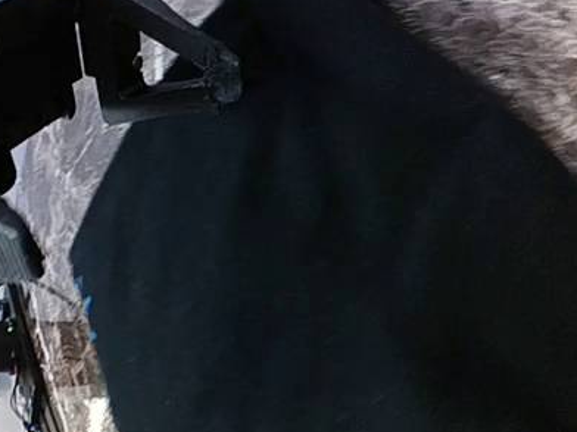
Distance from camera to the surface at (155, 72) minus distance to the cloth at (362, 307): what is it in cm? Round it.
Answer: 15 cm
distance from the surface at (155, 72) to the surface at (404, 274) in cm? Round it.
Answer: 22 cm
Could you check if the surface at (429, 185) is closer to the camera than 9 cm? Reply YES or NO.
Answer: NO
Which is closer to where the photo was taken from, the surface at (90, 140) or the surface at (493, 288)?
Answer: The surface at (493, 288)
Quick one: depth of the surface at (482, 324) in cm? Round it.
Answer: 12 cm
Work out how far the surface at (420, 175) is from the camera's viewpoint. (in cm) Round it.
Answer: 14 cm
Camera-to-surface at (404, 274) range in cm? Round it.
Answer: 14 cm
